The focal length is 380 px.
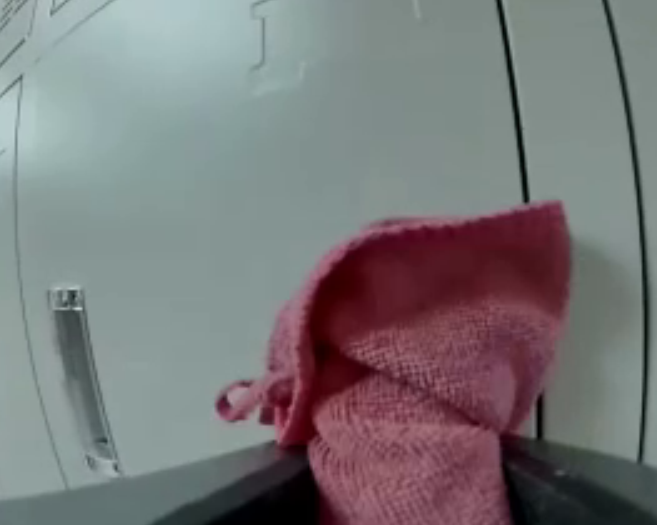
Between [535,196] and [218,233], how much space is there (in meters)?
0.11

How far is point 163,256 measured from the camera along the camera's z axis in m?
0.15

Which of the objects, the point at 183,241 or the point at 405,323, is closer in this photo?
the point at 405,323

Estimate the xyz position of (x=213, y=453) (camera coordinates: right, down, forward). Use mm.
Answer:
(-50, 79, 151)

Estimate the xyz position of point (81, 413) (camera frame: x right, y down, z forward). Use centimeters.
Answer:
(-14.5, 8.6, 20.0)

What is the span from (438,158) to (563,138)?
0.04m

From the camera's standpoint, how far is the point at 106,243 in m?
0.17

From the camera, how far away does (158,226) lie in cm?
15.4

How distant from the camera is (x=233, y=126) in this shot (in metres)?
0.13

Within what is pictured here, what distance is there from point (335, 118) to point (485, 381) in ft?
0.29

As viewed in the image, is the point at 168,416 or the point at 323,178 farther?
the point at 168,416

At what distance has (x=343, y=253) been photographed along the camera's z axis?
8.6 cm

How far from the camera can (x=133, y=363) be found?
169 millimetres

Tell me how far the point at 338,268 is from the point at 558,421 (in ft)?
0.25

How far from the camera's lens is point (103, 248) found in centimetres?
17.4

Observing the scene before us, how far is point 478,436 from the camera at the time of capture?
0.07m

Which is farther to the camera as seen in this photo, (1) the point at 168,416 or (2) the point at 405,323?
(1) the point at 168,416

